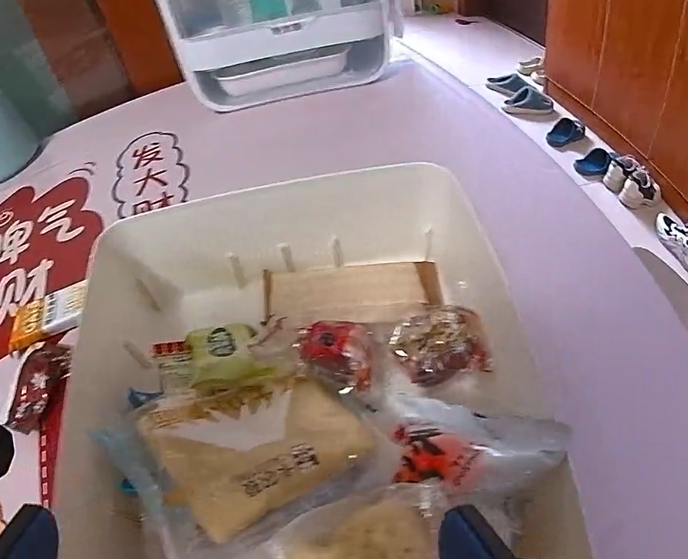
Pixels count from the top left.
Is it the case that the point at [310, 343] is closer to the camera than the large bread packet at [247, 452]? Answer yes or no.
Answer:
no
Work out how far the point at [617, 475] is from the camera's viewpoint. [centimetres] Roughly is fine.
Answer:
25 centimetres
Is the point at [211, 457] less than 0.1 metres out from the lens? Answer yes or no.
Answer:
no
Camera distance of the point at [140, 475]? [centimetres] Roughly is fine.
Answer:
22 centimetres
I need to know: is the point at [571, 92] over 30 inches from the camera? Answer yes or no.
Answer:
yes
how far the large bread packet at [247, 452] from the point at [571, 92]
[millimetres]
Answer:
2193 millimetres
